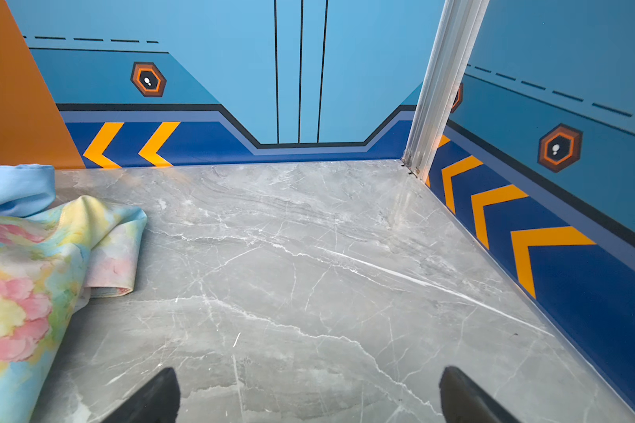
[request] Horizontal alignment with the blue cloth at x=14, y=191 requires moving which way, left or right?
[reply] left
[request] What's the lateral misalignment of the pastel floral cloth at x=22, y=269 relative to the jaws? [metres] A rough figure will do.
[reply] left by 0.18 metres
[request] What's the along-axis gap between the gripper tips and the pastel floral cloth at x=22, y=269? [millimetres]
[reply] 83 millimetres
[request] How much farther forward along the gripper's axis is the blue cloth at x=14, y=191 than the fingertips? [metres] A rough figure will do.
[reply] 0.17 metres
